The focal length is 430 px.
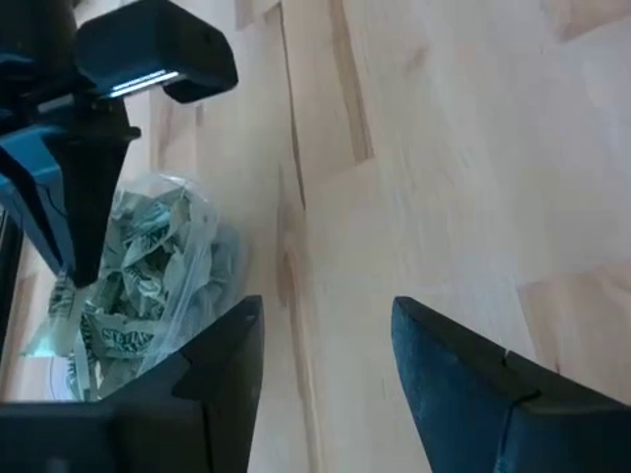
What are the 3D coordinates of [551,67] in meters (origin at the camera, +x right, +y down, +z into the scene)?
(0.095, -0.069, 0.178)

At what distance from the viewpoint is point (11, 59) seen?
15.5cm

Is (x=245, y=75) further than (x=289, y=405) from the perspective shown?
Yes

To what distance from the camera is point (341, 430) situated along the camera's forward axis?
18.2 centimetres

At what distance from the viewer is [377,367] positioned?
0.594ft

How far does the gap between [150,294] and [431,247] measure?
0.134m

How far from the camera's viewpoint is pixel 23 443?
0.111 feet

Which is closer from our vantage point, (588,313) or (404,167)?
(588,313)

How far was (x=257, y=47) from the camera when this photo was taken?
295mm

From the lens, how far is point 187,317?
0.209 meters

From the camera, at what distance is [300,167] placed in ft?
0.786

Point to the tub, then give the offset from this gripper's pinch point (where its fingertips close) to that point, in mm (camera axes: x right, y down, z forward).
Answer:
[210,263], offset (-59, -6, 112)

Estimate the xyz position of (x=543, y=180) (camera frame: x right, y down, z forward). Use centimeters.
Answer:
(8.6, -2.1, 16.7)

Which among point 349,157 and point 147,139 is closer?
point 349,157

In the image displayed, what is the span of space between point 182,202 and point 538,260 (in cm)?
15.4

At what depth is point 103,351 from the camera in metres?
0.207

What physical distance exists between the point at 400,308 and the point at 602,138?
0.115 meters

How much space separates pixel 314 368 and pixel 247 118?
167mm
